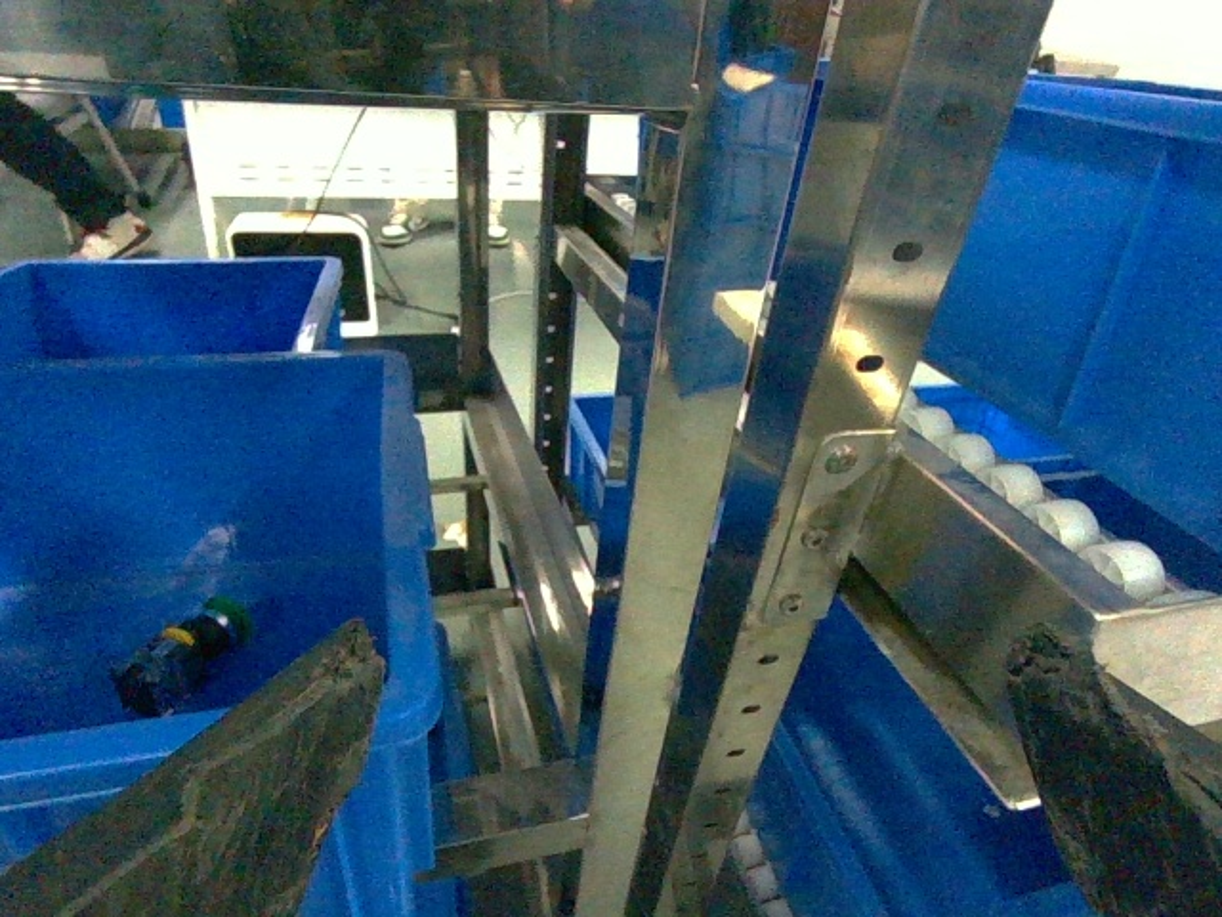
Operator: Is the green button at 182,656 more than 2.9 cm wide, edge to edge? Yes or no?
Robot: Yes
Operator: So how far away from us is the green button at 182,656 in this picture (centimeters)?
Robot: ~47.3 cm
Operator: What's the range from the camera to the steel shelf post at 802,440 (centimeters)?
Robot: ~34.5 cm
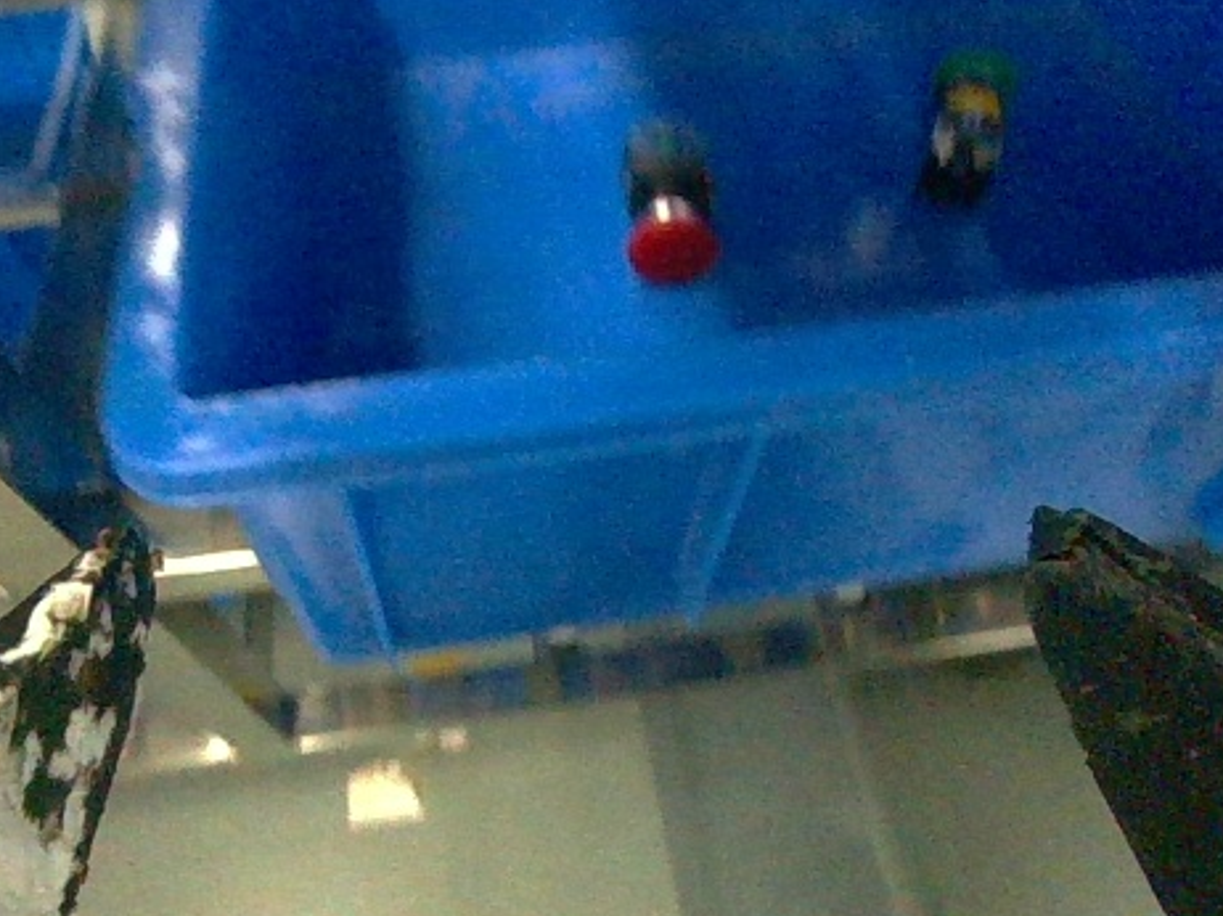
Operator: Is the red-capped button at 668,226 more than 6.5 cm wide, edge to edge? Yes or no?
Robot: No
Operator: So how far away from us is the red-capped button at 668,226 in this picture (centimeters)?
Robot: ~45.4 cm
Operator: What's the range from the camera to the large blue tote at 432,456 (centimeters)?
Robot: ~22.8 cm
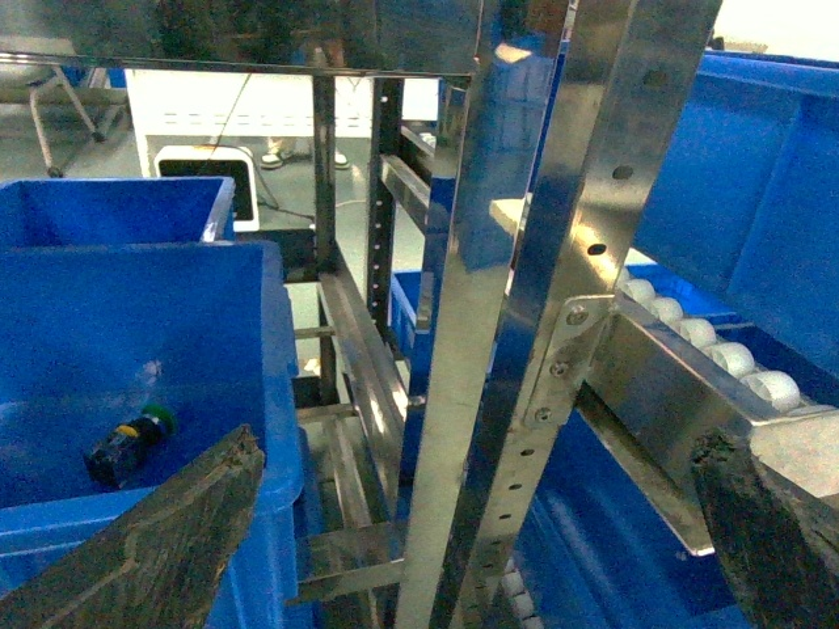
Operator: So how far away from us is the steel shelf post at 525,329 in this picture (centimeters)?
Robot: ~37.0 cm
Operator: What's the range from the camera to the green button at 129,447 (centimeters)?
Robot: ~47.9 cm
